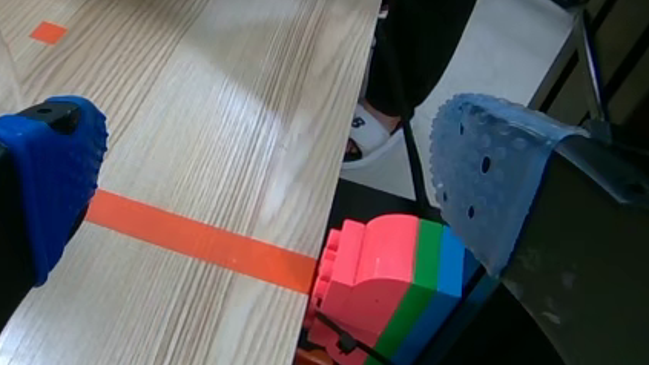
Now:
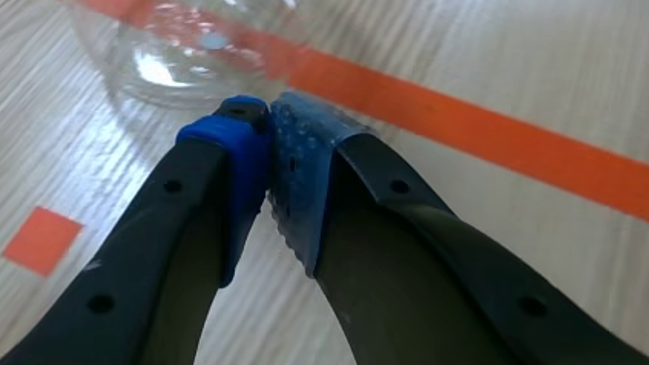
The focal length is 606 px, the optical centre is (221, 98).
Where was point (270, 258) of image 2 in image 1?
out of view
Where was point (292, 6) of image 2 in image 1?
hidden
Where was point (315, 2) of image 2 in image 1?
hidden
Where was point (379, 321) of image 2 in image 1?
on the gripper
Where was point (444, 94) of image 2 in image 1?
[104, 190]
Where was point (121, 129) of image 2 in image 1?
out of view
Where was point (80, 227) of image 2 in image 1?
out of view
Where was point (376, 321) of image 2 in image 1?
on the gripper
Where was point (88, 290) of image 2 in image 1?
on the gripper
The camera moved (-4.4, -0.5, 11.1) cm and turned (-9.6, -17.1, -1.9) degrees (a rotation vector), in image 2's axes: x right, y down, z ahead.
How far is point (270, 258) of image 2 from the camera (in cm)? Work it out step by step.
Same point in image 1: out of view, so can't triangulate
Depth by eye ≈ 18.4 cm
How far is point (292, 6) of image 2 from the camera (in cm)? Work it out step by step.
Same point in image 1: hidden, so can't triangulate
Depth by eye ≈ 24.6 cm
